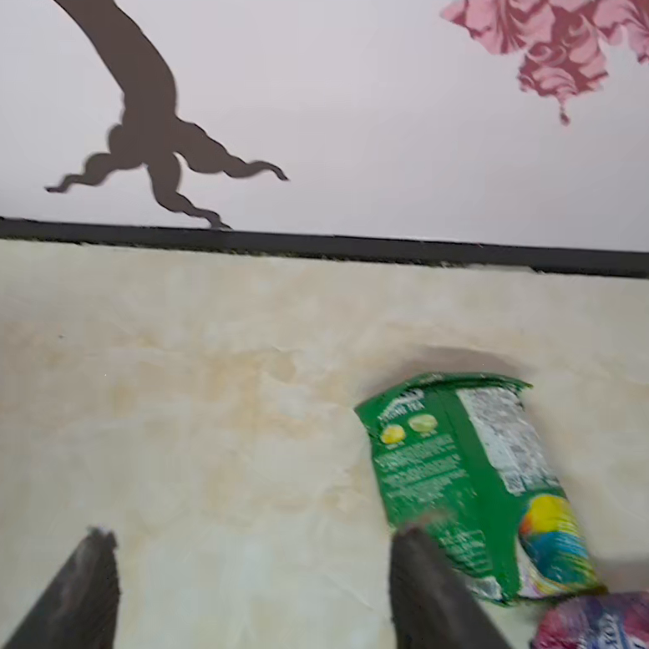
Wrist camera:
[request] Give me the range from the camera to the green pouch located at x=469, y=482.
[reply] 373 mm.
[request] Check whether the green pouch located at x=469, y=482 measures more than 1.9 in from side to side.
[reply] Yes.
